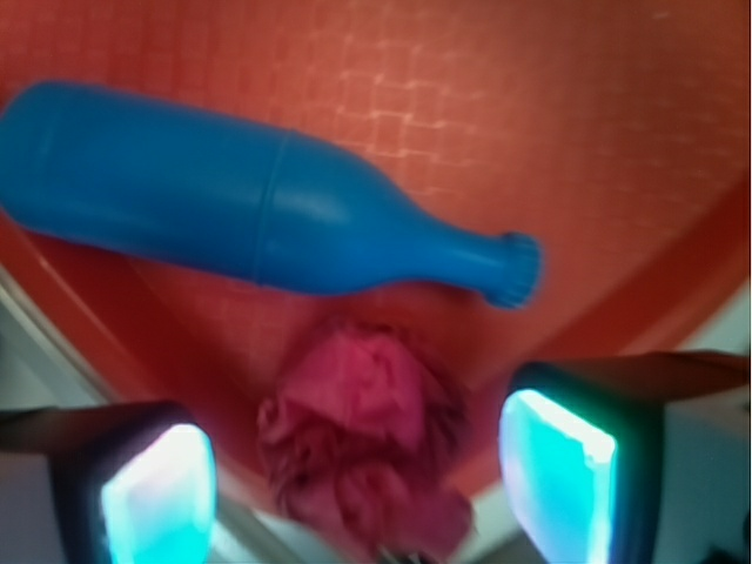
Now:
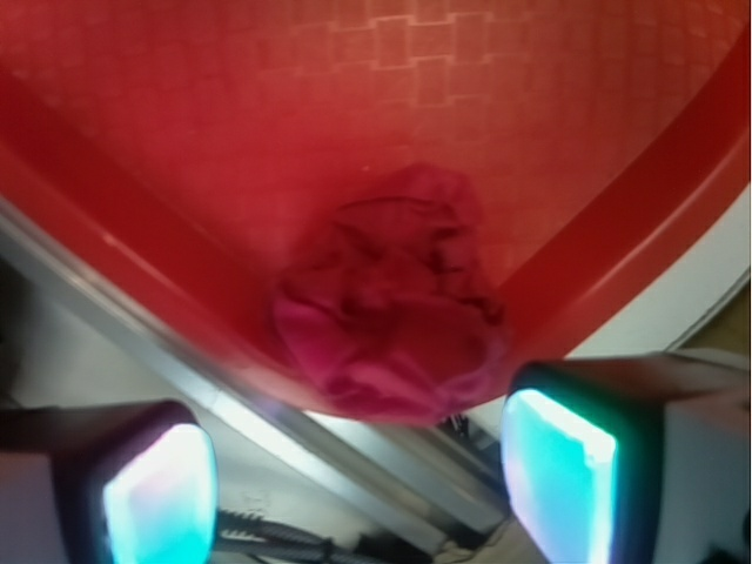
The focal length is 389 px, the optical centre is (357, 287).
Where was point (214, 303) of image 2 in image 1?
[186, 399]
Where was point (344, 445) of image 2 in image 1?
[280, 541]
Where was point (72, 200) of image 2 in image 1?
[73, 286]
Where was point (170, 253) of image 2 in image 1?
[154, 346]
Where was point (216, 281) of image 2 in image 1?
[191, 377]
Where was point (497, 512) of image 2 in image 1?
out of view
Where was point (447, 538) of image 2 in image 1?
out of view
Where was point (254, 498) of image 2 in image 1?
out of view
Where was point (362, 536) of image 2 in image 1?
out of view
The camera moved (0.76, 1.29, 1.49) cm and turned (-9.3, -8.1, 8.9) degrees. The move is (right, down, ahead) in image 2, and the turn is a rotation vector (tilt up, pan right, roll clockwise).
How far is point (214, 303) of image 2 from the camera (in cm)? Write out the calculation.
In image 1: (186, 399)
Lens distortion: small
Corrected for the turn = (186, 399) rotated by (9.3, 8.1, -8.9) degrees = (266, 348)
Shift in x = 266 - 214 = 52 px
Pixels from centre = 266 - 357 = -91 px
Depth = (focal length · move right - pixels from centre · move ahead) / shift = (389 · 0.76 - (-91) · 1.49) / 52 = (295.64 - (-135.59)) / 52 = 431.23 / 52 = 8.3 cm
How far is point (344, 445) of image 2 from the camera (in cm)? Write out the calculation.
In image 1: (280, 541)
Lens distortion: too large to triangulate
Depth ≈ 10.6 cm
